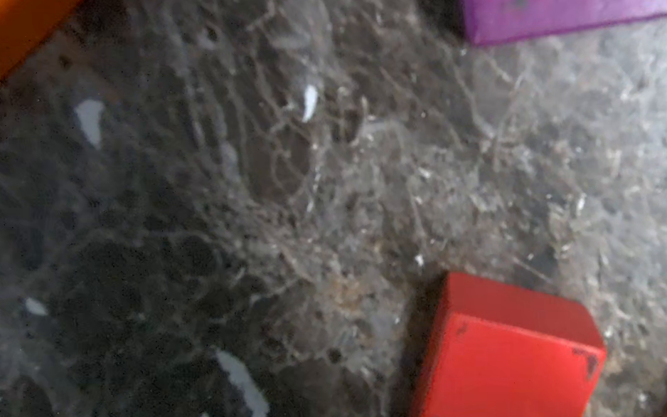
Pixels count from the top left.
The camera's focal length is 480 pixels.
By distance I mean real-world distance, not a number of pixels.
what is distance between the spot at (212, 208) and the spot at (173, 257) Answer: 0.013 meters
Estimate the distance between the camera and the spot at (286, 50). Answer: 0.087 meters
How far off is the spot at (286, 50) from the spot at (354, 292)? Answer: 0.046 meters
So which is further, the spot at (117, 393) or the spot at (354, 292)? Answer: The spot at (117, 393)
Quick one: depth of the spot at (398, 316)? Answer: 0.100 meters
At what distance from the camera does the spot at (348, 102) appear? Answer: 0.088 meters
